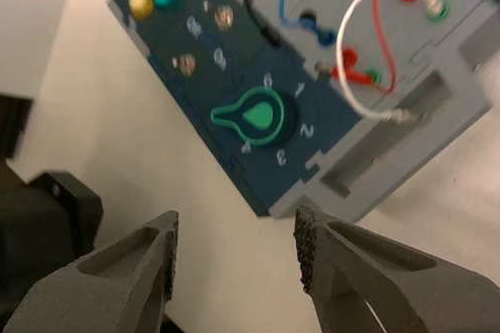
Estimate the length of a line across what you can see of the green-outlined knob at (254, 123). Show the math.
Actual size ~ 4.1 cm
Opposite edges: (240, 97), (265, 144)
Size in the image = sqrt((265 - 240)**2 + (144 - 97)**2) = 53 px
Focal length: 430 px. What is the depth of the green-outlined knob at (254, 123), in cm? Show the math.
Depth = focal length * actual size / size in the image = 430 * 4.1 / 53 = 33.3 cm
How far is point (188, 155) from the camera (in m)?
0.495
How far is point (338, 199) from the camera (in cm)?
29.4
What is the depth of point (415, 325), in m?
0.073
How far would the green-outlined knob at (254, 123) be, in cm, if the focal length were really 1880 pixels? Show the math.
Depth = focal length * actual size / size in the image = 1880 * 4.1 / 53 = 145.4 cm
